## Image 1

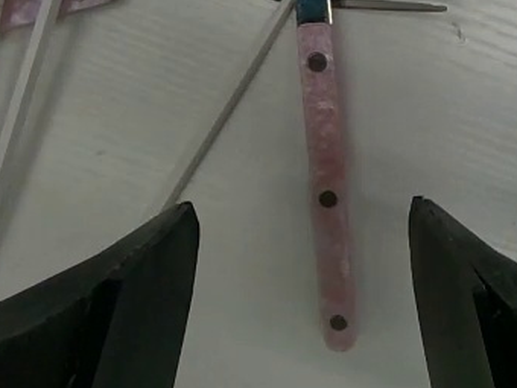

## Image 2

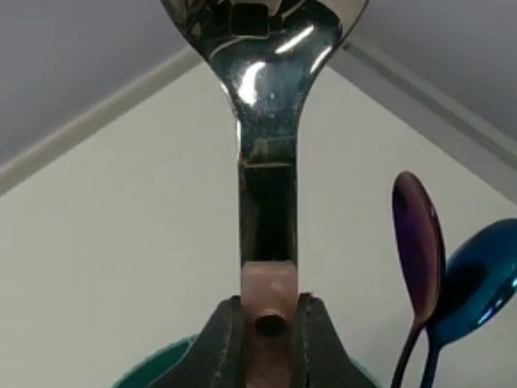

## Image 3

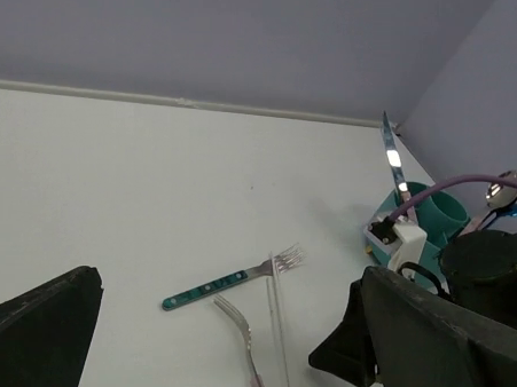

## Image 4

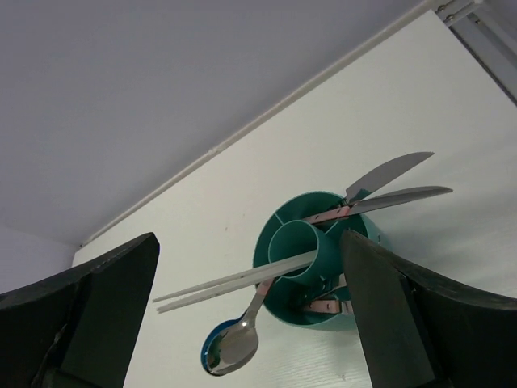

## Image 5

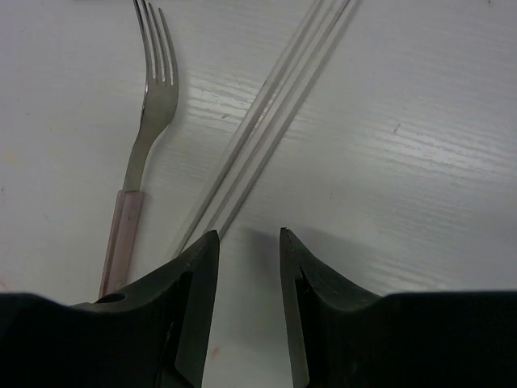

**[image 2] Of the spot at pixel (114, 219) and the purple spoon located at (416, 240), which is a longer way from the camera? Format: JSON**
{"result": "spot at pixel (114, 219)"}

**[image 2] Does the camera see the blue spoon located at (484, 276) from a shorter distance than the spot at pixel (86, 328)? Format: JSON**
{"result": true}

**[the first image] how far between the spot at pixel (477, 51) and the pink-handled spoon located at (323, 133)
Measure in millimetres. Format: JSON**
{"result_mm": 57}

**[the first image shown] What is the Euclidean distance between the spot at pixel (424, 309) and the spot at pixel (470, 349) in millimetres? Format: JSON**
{"result_mm": 41}

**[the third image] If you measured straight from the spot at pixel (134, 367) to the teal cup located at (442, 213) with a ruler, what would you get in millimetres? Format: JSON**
{"result_mm": 470}

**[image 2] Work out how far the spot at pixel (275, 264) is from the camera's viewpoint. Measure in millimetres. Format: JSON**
{"result_mm": 131}

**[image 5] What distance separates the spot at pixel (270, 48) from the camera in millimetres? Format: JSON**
{"result_mm": 160}

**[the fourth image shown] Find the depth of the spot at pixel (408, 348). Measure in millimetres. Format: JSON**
{"result_mm": 82}

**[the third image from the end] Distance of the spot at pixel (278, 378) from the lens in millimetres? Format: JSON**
{"result_mm": 467}

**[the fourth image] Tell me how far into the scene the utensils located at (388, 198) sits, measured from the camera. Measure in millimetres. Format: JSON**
{"result_mm": 267}

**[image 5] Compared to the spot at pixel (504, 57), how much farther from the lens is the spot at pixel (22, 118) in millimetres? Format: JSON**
{"result_mm": 51}

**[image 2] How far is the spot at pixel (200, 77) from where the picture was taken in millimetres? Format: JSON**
{"result_mm": 568}

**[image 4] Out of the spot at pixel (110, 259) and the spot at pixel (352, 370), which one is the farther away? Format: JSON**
{"result": "spot at pixel (352, 370)"}

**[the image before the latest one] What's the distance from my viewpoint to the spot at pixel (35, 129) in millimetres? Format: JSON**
{"result_mm": 659}

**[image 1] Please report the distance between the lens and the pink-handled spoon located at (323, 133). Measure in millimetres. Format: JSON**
{"result_mm": 196}

